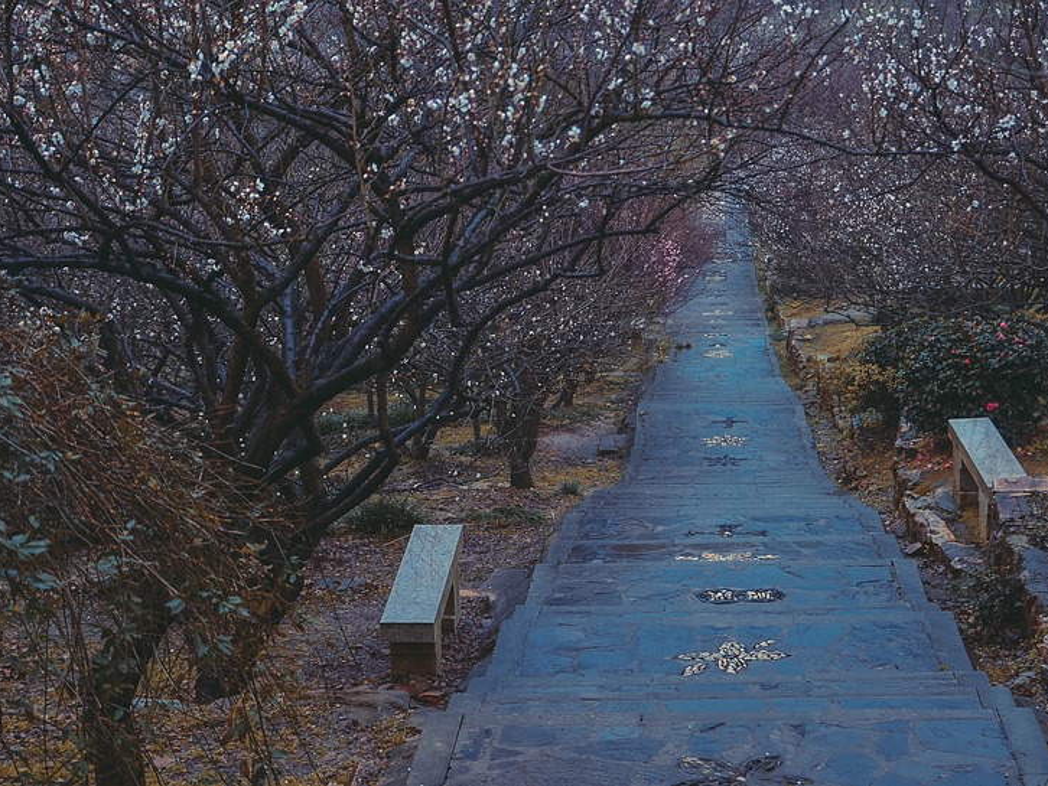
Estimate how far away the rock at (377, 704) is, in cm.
705.9
